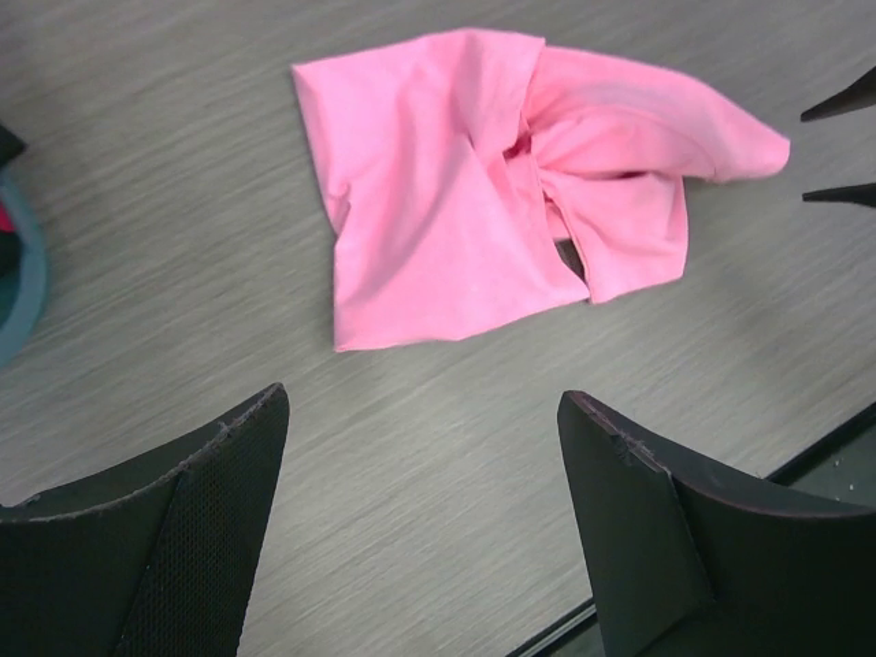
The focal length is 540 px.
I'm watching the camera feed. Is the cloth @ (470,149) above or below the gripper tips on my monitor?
above
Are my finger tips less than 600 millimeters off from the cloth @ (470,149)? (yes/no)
yes
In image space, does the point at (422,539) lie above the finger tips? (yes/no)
no
